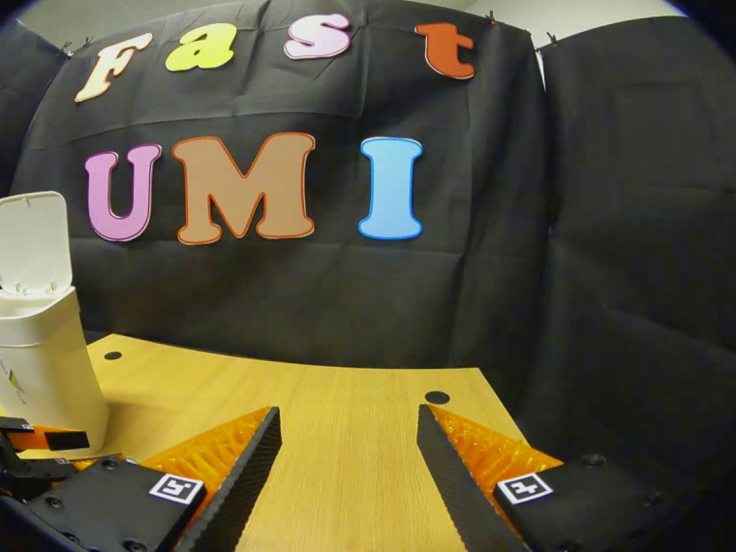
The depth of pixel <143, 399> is 0.488 m.
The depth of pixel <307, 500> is 0.313 m.
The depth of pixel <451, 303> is 0.783 m.
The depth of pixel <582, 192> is 0.678 m.
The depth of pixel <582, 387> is 0.626 m.
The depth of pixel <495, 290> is 0.785 m.
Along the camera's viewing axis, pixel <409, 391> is 0.646 m out.
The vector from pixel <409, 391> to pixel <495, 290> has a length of 0.370 m.
